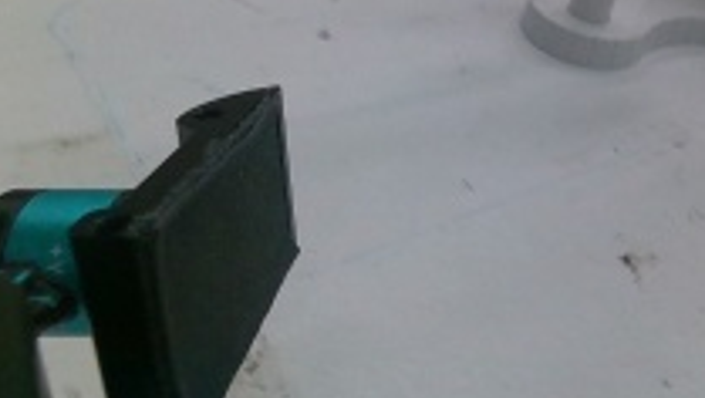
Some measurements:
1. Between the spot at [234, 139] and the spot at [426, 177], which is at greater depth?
spot at [426, 177]
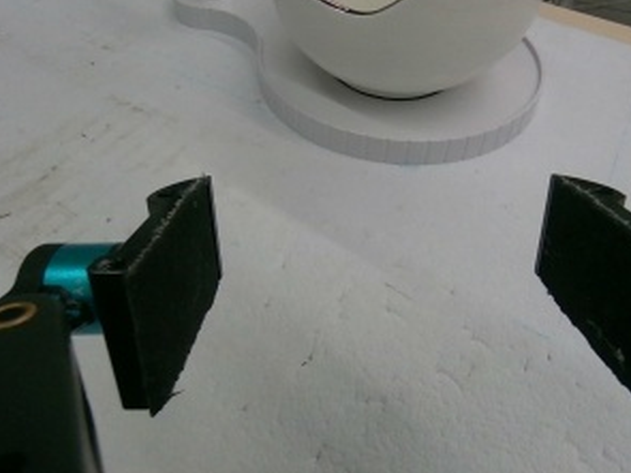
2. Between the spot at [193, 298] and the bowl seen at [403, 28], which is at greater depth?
bowl seen at [403, 28]
